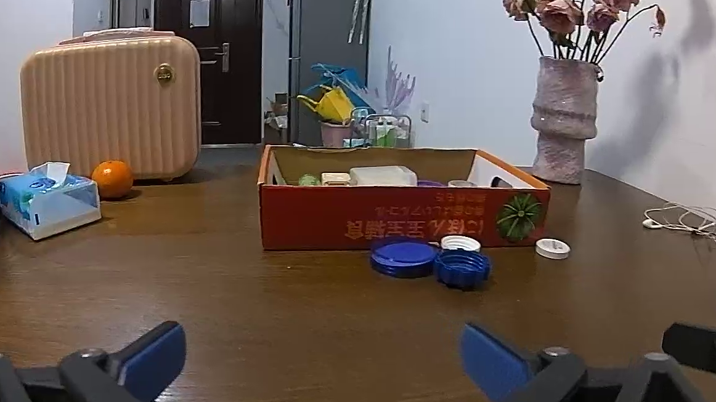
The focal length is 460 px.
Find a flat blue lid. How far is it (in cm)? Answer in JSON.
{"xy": [403, 259], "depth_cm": 43.1}
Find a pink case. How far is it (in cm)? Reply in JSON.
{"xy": [109, 110], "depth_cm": 65.4}
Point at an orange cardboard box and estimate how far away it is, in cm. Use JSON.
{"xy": [405, 221], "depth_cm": 47.5}
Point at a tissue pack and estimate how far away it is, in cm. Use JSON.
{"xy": [47, 199], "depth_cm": 47.6}
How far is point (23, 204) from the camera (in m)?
0.464
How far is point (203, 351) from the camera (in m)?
0.307
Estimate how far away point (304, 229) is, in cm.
47.0
